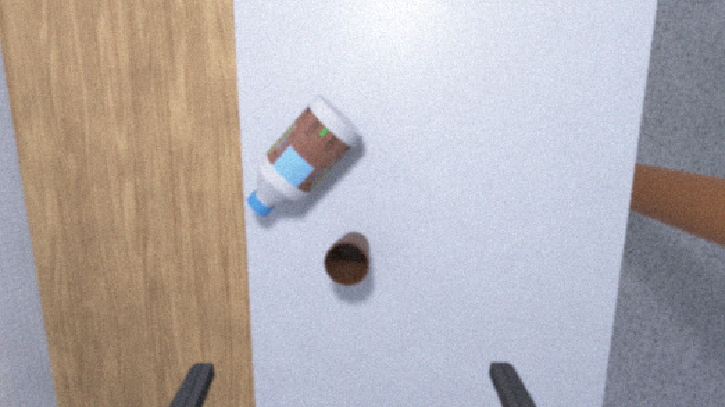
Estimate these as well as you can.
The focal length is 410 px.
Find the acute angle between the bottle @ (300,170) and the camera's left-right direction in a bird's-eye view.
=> around 46 deg
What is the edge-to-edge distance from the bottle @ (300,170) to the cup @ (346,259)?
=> around 2.3 inches
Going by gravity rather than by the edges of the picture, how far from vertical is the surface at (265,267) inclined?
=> around 90 deg
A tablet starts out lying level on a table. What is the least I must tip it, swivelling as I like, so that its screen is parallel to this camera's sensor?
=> around 13 deg
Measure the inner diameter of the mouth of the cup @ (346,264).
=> around 1.8 inches
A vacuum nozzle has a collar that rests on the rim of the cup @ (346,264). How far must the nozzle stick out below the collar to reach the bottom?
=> around 2.3 inches
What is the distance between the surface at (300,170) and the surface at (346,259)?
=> around 5.3 inches
